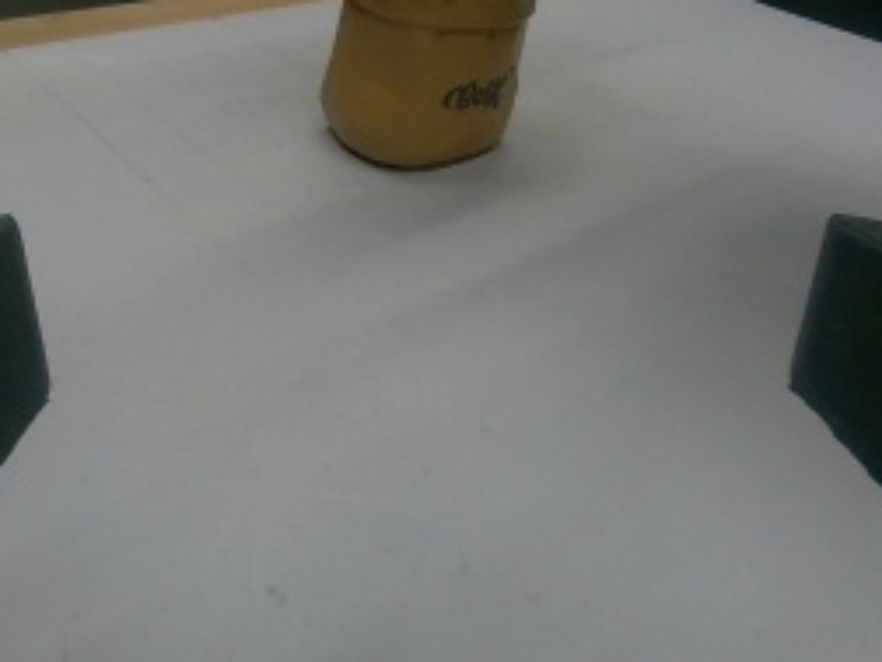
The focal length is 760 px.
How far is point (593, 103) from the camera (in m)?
0.40
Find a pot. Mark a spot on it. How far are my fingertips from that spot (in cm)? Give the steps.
Where the fingertips would meet: pixel (416, 259), depth ≈ 10.8 cm
Pot: pixel (428, 57), depth ≈ 28.9 cm
Ahead = object depth - fingertip depth = 28.9 - 10.8 = 18.1 cm
Right of the fingertips ≈ 1.3 cm
Down from the fingertips ≈ -8.4 cm
Distance = sqrt(ahead^2 + right^2 + down^2) = sqrt(18.1^2 + 1.3^2 + (-8.4)^2) = 20.0 cm
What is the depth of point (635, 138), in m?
0.37
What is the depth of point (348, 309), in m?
0.24
